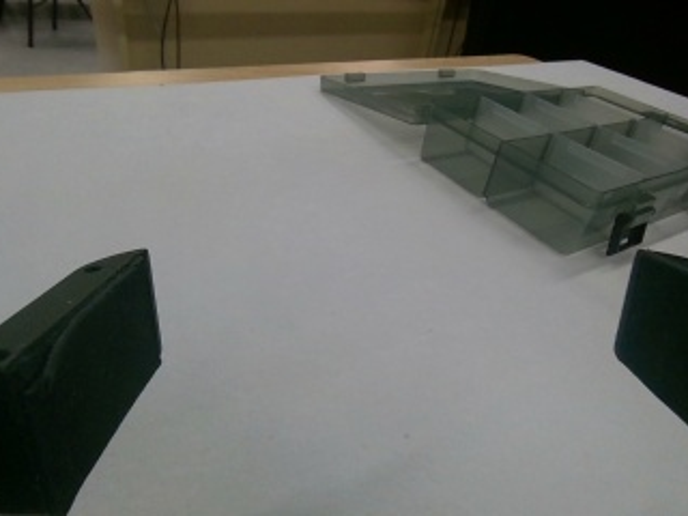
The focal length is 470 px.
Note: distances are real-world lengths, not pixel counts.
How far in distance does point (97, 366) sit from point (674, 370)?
0.10m

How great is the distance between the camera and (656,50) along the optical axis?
1081mm

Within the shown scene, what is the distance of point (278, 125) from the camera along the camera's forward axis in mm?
346

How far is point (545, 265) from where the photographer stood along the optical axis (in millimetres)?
247

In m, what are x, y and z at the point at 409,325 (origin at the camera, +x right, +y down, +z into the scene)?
(0.028, 0.029, 0.198)

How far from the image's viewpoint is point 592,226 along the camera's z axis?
0.24 meters

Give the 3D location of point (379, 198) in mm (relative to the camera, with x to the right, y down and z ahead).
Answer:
(21, -36, 281)

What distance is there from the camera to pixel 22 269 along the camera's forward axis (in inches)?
7.57

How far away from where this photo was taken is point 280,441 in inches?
5.81

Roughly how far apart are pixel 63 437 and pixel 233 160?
250 mm

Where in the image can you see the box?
(570, 162)

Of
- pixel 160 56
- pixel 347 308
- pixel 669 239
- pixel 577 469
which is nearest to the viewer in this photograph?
pixel 577 469

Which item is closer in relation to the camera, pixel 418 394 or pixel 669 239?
pixel 418 394

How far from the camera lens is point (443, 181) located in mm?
309

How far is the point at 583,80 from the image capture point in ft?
1.90

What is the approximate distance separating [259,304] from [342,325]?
0.119ft

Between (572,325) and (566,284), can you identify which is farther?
(566,284)

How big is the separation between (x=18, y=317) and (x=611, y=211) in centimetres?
26.1
